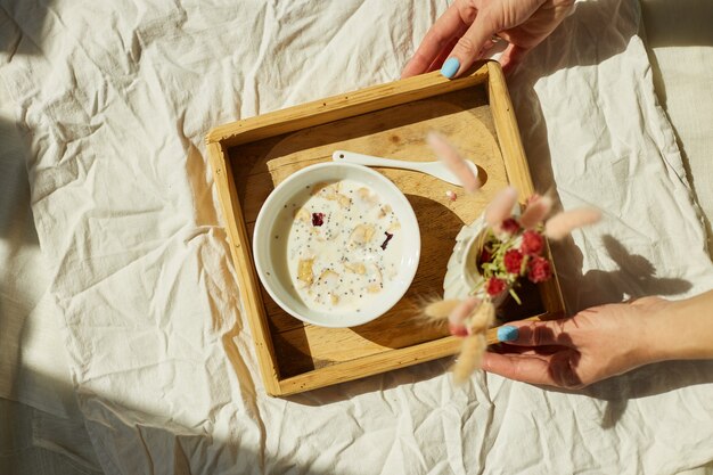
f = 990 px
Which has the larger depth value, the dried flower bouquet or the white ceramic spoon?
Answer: The white ceramic spoon.
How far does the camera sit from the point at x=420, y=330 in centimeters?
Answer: 82.7 cm.
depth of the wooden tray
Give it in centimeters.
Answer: 83.2 cm.
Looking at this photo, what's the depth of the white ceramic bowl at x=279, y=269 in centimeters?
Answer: 80.7 cm.
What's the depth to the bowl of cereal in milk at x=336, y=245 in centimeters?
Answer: 80.8 cm.
